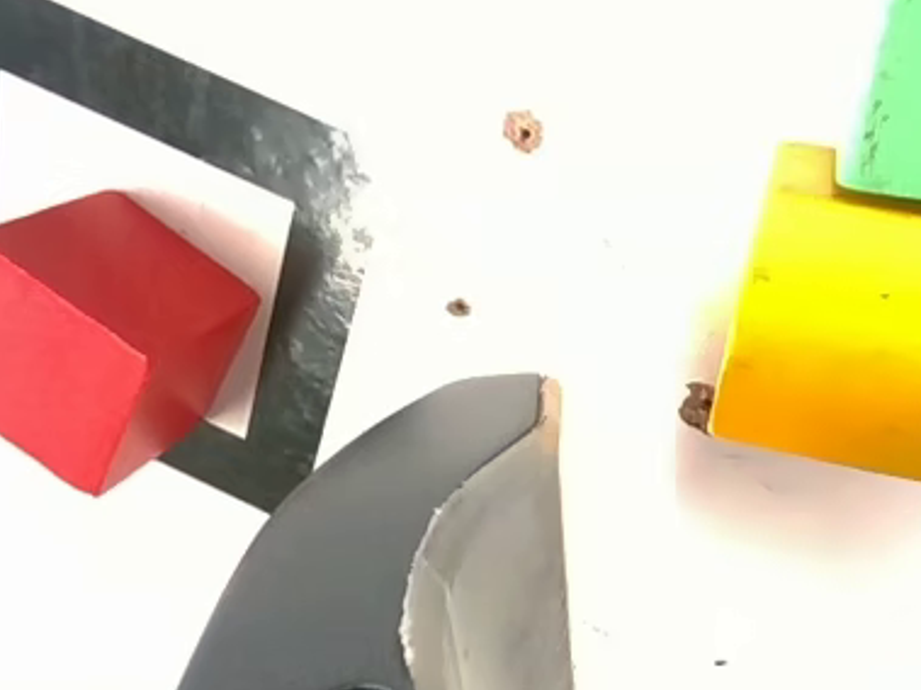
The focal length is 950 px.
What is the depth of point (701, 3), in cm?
16.0
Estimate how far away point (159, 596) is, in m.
0.261
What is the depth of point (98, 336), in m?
0.175
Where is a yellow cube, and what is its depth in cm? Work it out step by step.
Position in the image: (873, 326)
Edges: (845, 465), (915, 205)
Span in pixels = sqrt((915 - 845)^2 + (465 - 205)^2) = 269 px
True span ≈ 4.0 cm
Distance = focal length * true span / span in pixels = 950 * 4.0 / 269 = 14.1 cm
